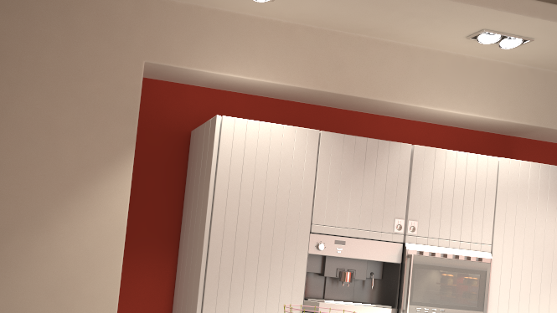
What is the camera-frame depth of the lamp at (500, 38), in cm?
471.6
